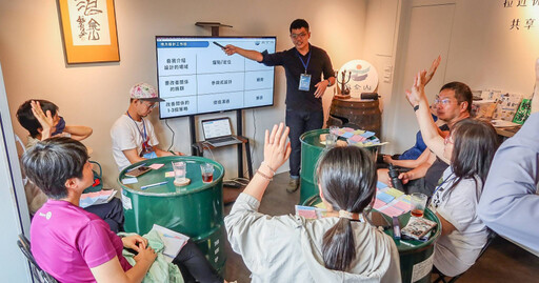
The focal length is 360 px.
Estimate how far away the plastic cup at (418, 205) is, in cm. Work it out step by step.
Opposite edges: (418, 193), (418, 217)
Real size ~ 11.7 cm
Size in pixels = 217 - 193 = 24 px
Distance from the camera = focal length * real size / size in pixels = 360 * 11.7 / 24 = 175.5 cm
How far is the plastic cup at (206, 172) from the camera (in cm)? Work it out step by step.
Opposite edges: (206, 163), (208, 183)
Real size ~ 11.7 cm
Size in pixels = sqrt((208 - 206)**2 + (183 - 163)**2) = 20 px
Distance from the camera = focal length * real size / size in pixels = 360 * 11.7 / 20 = 210.6 cm
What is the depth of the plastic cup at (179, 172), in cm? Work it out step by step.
Opposite edges: (179, 161), (181, 186)
Real size ~ 14.7 cm
Size in pixels = sqrt((181 - 179)**2 + (186 - 161)**2) = 25 px
Distance from the camera = focal length * real size / size in pixels = 360 * 14.7 / 25 = 211.7 cm
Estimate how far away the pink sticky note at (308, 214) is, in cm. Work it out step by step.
Opposite edges: (296, 213), (316, 213)
Real size ~ 8.8 cm
Size in pixels = 316 - 296 = 20 px
Distance from the camera = focal length * real size / size in pixels = 360 * 8.8 / 20 = 158.4 cm
